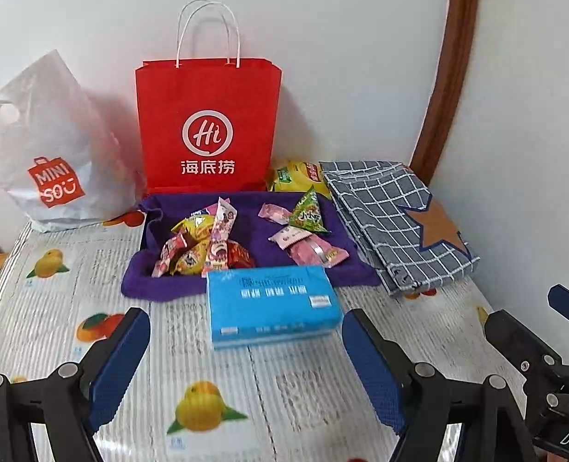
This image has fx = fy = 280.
Which of the red paper bag at <206, 128> or the purple fabric tray at <176, 285> is the shorter distance from the camera?
Answer:
the purple fabric tray
what is the distance from camera to the yellow chip bag at <295, 177> minus the distance to the white plastic bag at <51, 156>
Roughly is fine.
Answer:
263 millimeters
In this image, which is closer: the grey checked cloth bag at <394, 220> or the blue tissue pack at <272, 306>?
Answer:
the blue tissue pack
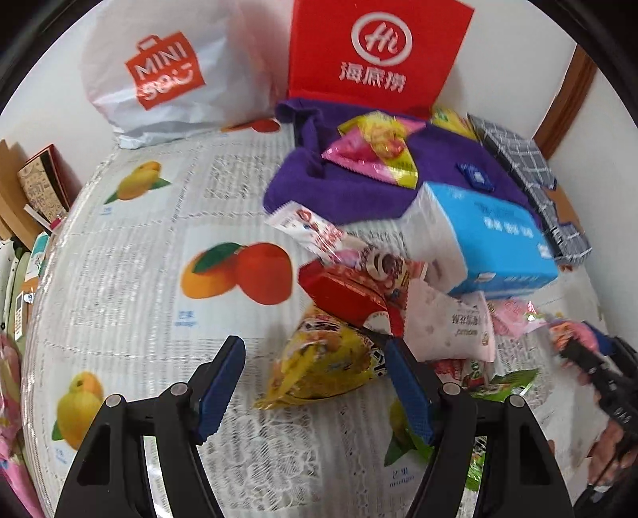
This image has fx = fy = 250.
Which of the pink-and-yellow candy packet at <379, 153> or the fruit-print tablecloth at <132, 302> is the shorter distance from the camera?
Answer:
the fruit-print tablecloth
In this image, which is closer: the yellow snack packet at <323, 370> or the blue tissue pack at <490, 243>?
Answer:
the yellow snack packet
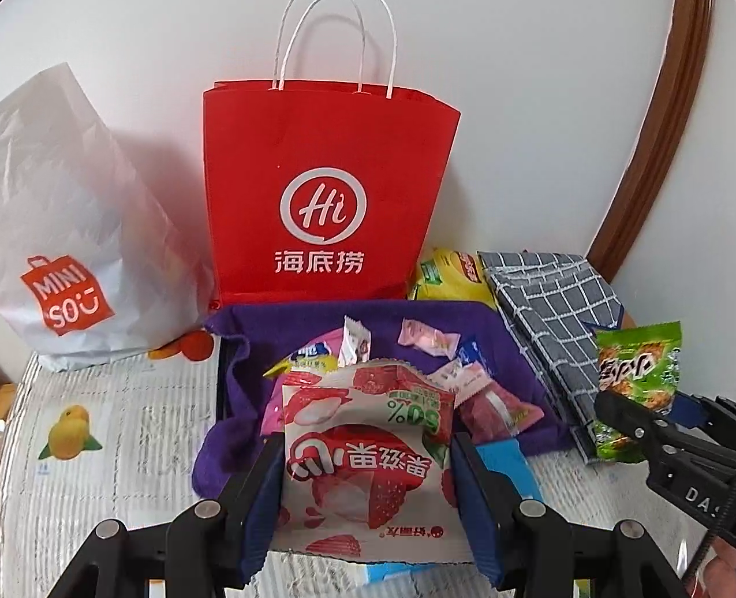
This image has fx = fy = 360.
Which of point <430, 319> or the lychee packet at <368, 457> is the shorter distance from the camera?
Answer:
the lychee packet at <368, 457>
In this image, which is closer: point <179, 385> or point <371, 291>?
Answer:
point <179, 385>
